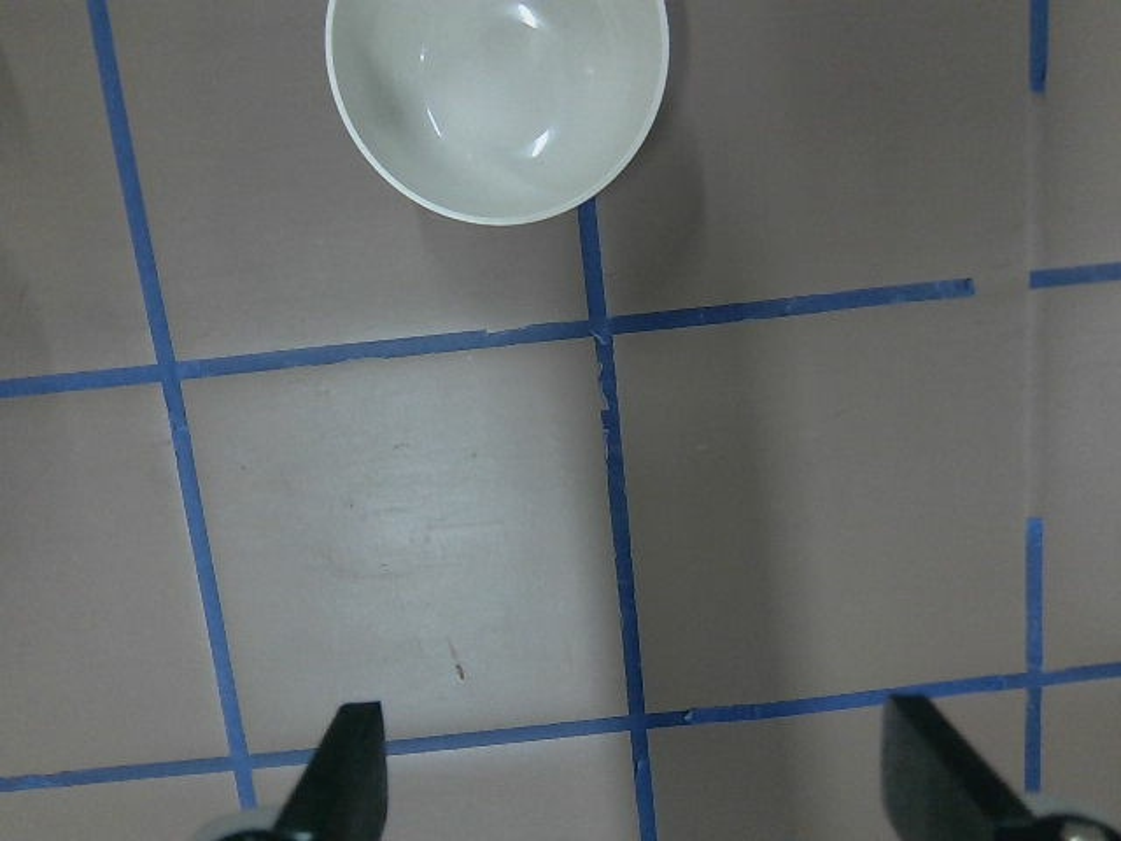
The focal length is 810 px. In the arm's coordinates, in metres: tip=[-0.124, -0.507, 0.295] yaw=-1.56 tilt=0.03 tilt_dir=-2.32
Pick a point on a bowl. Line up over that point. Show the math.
Bowl: at (500, 113)
Where the gripper would land: (577, 453)
Offset right in the picture ≈ -0.037 m
Offset up in the picture ≈ 0.183 m
Picture right, in the arm's axes = (cos(yaw), sin(yaw)) = (cos(-1.56), sin(-1.56)) = (0.011, -1.000)
Picture up, in the arm's axes = (-sin(yaw), cos(yaw)) = (1.000, 0.011)
Move = offset right × picture right + offset up × picture up = -0.037 × (0.011, -1.000) + 0.183 × (1.000, 0.011) = (0.183, 0.039) m
New position = tip + move = (-0.124, -0.507) + (0.183, 0.039) = (0.059, -0.468) m
Distance to move = √(0.183² + 0.039²) = 0.187 m
Lined up already (within 0.02 m)? 0.187 ≥ 0.02, so no
